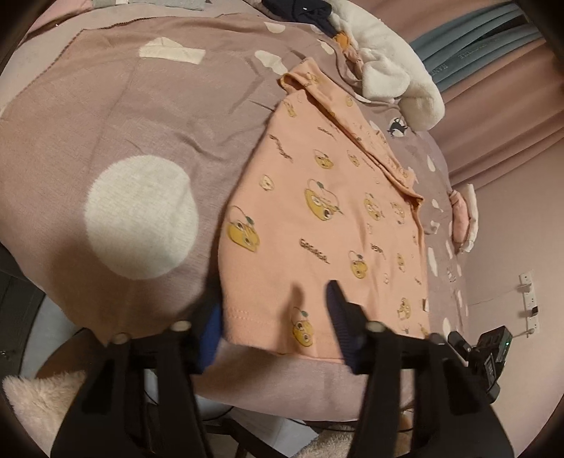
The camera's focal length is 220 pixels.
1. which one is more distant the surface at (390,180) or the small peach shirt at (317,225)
The surface at (390,180) is the more distant one.
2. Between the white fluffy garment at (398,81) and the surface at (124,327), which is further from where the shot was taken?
the white fluffy garment at (398,81)
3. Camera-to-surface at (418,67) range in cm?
That's 42.0 centimeters.
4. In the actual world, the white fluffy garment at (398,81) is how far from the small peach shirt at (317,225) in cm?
They're about 59.8 centimeters apart.
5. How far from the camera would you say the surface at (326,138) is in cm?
The camera is 23.6 centimeters from the surface at (326,138).
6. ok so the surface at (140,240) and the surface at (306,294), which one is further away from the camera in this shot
The surface at (306,294) is deeper.
